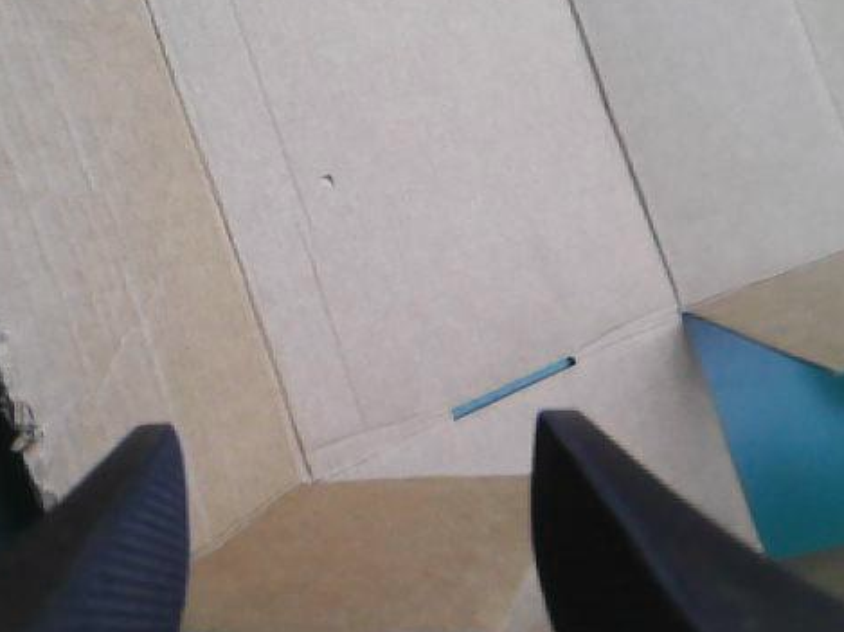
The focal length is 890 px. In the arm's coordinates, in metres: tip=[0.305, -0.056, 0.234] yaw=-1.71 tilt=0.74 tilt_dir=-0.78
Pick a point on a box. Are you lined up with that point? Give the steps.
Box: at (373, 130)
Going straight down, the gripper lands at: (91, 468)
Error right in the image ~ 0.095 m
Error up in the image ~ 0.115 m
Image right, in the arm's axes = (cos(yaw), sin(yaw)) = (cos(-1.71), sin(-1.71)) = (-0.139, -0.990)
Image up, in the arm's axes = (-sin(yaw), cos(yaw)) = (0.990, -0.139)
Move = error right * image right + error up * image up = 0.095 * (-0.139, -0.990) + 0.115 * (0.990, -0.139) = (0.101, -0.110) m
Target = tip + move = (0.305, -0.056) + (0.101, -0.110) = (0.406, -0.166) m
Length of the move = sqrt(0.101**2 + (-0.110)**2) = 0.149 m
Lined up (within 0.02 m)? 0.149 >= 0.02, so no
